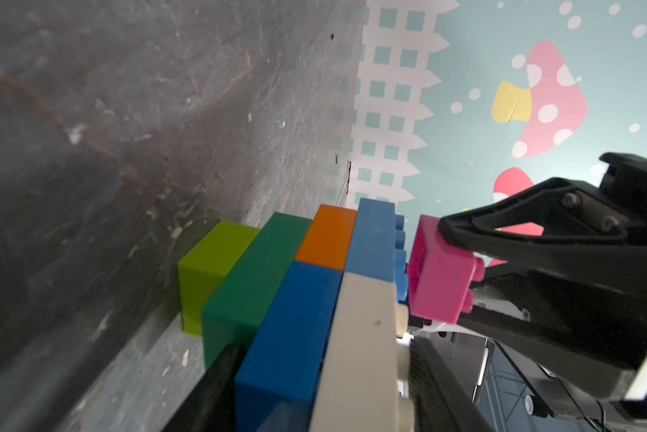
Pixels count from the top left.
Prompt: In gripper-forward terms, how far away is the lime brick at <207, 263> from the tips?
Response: About 1.1 inches, forward only.

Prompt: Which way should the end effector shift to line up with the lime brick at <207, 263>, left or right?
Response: Hmm, left.

